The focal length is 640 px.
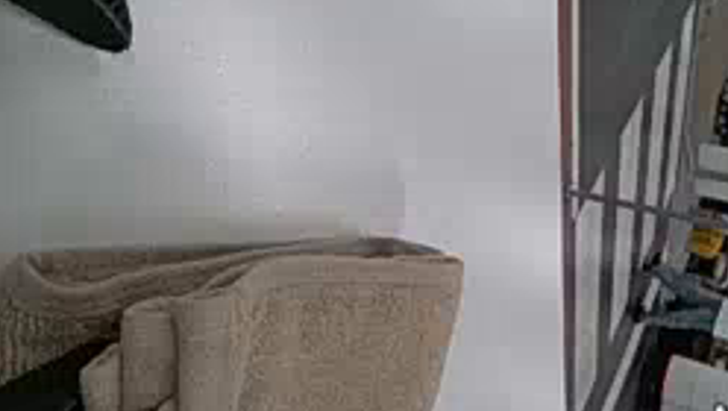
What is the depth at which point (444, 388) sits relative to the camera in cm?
43.1

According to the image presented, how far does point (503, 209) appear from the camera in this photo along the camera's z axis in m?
0.454

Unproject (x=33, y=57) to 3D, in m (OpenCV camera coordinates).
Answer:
(-0.083, -0.037, 0.160)

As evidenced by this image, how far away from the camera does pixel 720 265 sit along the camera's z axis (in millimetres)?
7993

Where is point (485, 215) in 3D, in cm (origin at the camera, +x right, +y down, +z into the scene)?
(8.3, 0.7, 42.9)

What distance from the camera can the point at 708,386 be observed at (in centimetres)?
743.7

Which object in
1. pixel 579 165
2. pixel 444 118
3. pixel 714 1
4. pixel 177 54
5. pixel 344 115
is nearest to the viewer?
pixel 177 54

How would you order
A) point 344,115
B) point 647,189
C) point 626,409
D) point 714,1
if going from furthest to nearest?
point 626,409 > point 714,1 > point 647,189 > point 344,115

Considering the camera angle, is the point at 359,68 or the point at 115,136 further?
the point at 359,68

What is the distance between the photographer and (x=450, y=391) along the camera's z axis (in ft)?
1.456

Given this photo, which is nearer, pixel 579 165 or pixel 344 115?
pixel 344 115

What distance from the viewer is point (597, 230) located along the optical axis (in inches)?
165.35

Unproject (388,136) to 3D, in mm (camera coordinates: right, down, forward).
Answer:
(12, -33, 306)

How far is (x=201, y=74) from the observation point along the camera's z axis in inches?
8.07

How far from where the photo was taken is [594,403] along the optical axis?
5441 mm

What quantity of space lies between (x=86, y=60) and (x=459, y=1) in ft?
0.711

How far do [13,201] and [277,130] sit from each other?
0.099m

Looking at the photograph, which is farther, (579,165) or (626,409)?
(626,409)

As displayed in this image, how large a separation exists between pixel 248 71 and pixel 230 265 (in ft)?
0.222

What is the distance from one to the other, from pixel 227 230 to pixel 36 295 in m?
0.071

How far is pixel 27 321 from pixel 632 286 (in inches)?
245.19

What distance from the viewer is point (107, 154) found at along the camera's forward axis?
7.21 inches

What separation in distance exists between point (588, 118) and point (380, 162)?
3439 millimetres
